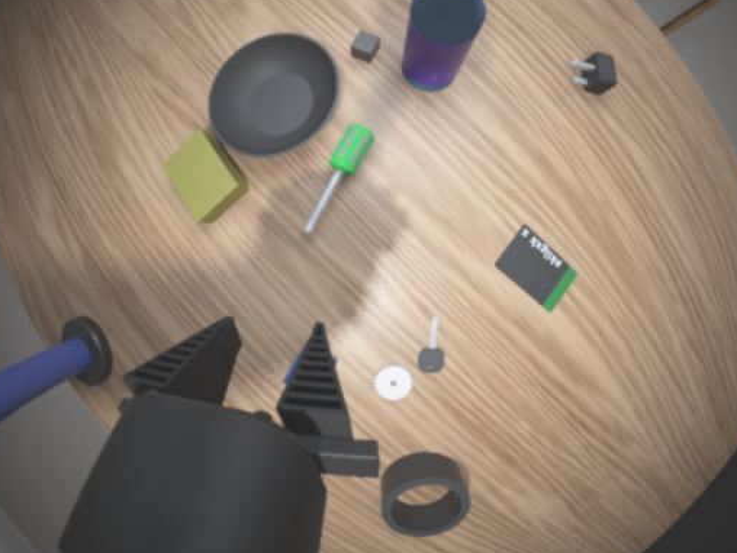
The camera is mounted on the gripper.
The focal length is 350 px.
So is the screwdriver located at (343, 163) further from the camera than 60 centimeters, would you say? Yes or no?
No.

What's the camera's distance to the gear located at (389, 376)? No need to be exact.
34 centimeters.

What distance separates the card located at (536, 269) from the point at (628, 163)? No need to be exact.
18 centimeters.

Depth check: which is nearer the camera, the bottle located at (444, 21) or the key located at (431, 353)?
The bottle.

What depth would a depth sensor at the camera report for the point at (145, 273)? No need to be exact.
34 centimeters.

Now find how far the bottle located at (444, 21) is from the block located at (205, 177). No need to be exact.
24 centimeters.

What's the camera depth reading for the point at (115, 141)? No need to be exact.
32 centimeters.

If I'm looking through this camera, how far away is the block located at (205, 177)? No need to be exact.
29 centimeters.

